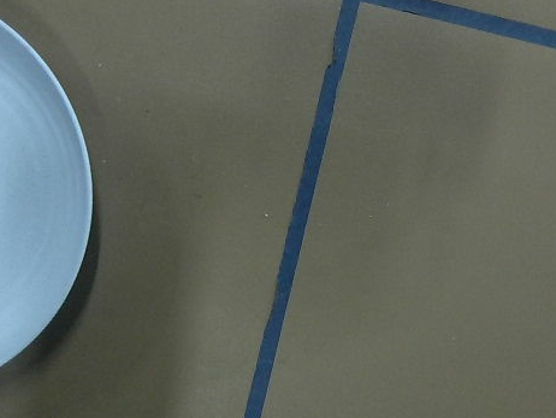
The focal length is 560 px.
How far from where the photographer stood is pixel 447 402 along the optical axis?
0.340 m

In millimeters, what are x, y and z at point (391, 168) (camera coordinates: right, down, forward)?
(68, -24, 331)

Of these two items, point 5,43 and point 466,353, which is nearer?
point 5,43

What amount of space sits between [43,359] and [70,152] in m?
0.127

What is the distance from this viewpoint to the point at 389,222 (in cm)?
33.3

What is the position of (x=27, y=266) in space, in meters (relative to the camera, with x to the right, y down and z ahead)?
(-0.145, 0.033, 0.323)

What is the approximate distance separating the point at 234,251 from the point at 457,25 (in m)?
0.187

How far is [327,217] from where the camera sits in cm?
33.2

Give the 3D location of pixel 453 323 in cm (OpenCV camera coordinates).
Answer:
(10.7, 7.0, 33.7)

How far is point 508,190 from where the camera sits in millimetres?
333

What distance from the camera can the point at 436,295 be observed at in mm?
336

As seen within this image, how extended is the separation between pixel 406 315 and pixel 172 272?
0.143m

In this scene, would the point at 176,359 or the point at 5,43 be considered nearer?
the point at 5,43

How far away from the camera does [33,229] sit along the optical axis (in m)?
0.323

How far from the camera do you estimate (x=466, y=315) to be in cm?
33.7

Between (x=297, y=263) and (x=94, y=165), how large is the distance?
0.438 feet

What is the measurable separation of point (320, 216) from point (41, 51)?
7.45 inches

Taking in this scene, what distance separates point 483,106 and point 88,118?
9.17 inches

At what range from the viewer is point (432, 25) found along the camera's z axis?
1.071 feet

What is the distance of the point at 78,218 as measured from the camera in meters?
0.313
